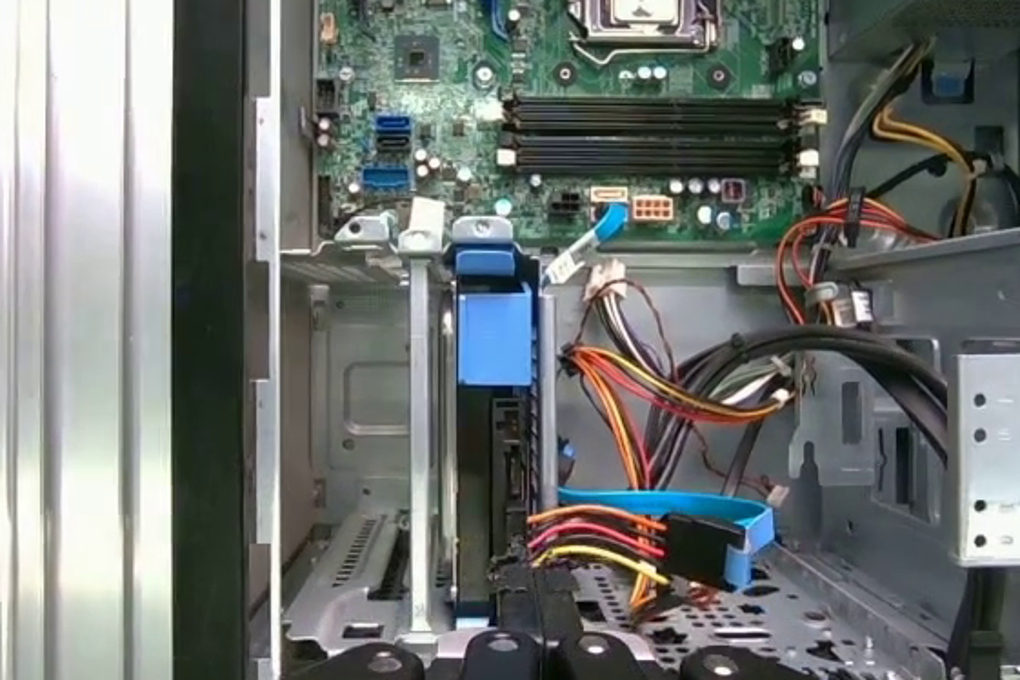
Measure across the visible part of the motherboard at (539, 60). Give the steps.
True size ≈ 24.6 cm
Edges: (319, 60), (819, 60)
Size in the image = 819 - 319 = 500 px
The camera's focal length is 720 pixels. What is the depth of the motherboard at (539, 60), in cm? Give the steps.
Depth = focal length * true size / size in the image = 720 * 24.6 / 500 = 35.4 cm
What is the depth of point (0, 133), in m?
0.361
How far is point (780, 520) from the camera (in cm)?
36.2
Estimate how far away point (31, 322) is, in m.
0.360
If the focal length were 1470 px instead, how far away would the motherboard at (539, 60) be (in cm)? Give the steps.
Depth = focal length * true size / size in the image = 1470 * 24.6 / 500 = 72.3 cm
